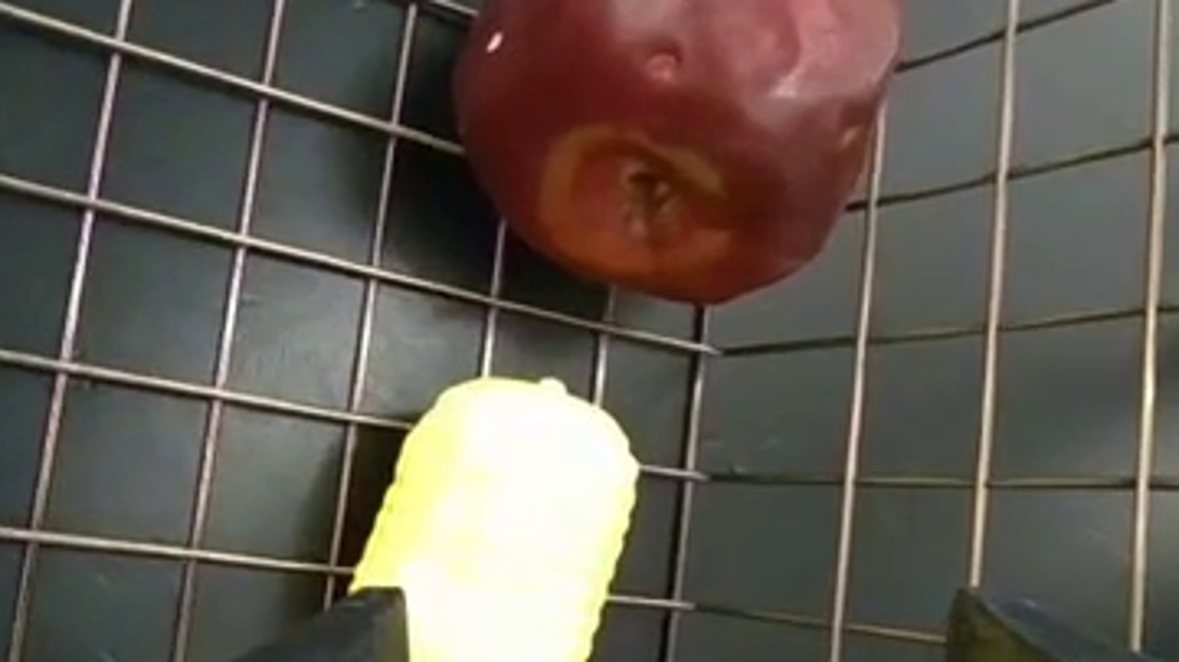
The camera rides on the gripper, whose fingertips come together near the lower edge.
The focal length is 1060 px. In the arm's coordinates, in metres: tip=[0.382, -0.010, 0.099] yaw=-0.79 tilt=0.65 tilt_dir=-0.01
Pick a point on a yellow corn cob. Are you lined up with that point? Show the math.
Yellow corn cob: pixel (492, 568)
Where the gripper would land if lowered straight down: (494, 617)
Gap right in the picture ≈ 0.000 m
Gap up in the picture ≈ 0.007 m
Picture right, in the arm's axes = (cos(yaw), sin(yaw)) = (cos(-0.79), sin(-0.79)) = (0.704, -0.710)
Picture up, in the arm's axes = (-sin(yaw), cos(yaw)) = (0.710, 0.704)
Move = gap right × picture right + gap up × picture up = 0.000 × (0.704, -0.710) + 0.007 × (0.710, 0.704) = (0.005, 0.005) m
Goal = tip + move = (0.382, -0.010) + (0.005, 0.005) = (0.387, -0.005) m
Length of the move = √(0.005² + 0.005²) = 0.007 m
Lined up (within 0.02 m)? 0.007 < 0.02, so yes
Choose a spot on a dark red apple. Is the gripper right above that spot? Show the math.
Dark red apple: pixel (682, 60)
Where the gripper would land if lowered straight down: (494, 617)
Gap right in the picture ≈ 0.021 m
Gap up in the picture ≈ 0.081 m
Picture right, in the arm's axes = (cos(yaw), sin(yaw)) = (cos(-0.79), sin(-0.79)) = (0.704, -0.710)
Picture up, in the arm's axes = (-sin(yaw), cos(yaw)) = (0.710, 0.704)
Move = gap right × picture right + gap up × picture up = 0.021 × (0.704, -0.710) + 0.081 × (0.710, 0.704) = (0.072, 0.042) m
Goal = tip + move = (0.382, -0.010) + (0.072, 0.042) = (0.454, 0.032) m
Length of the move = √(0.072² + 0.042²) = 0.083 m
Lined up (within 0.02 m)? 0.083 ≥ 0.02, so no
